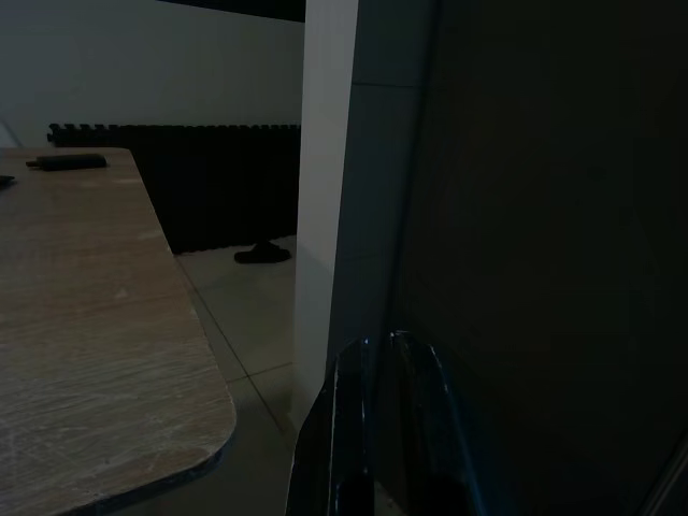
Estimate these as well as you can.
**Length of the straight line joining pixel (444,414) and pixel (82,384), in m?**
0.221 meters

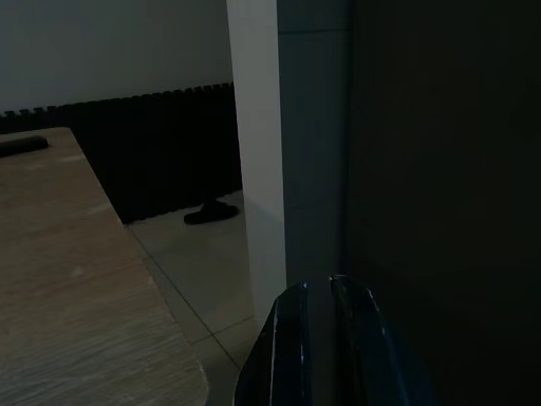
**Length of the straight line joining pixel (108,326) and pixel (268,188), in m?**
0.473 meters

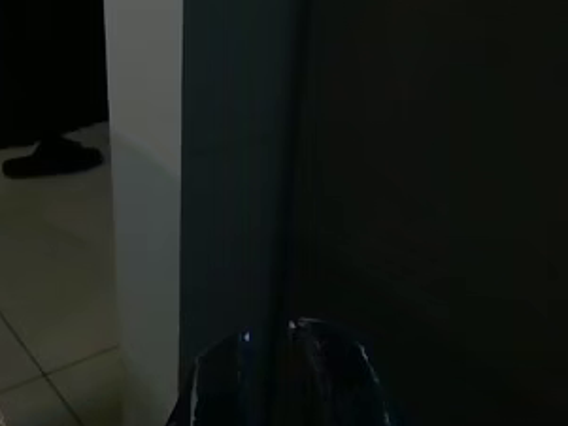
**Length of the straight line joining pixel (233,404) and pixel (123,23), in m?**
0.637 meters

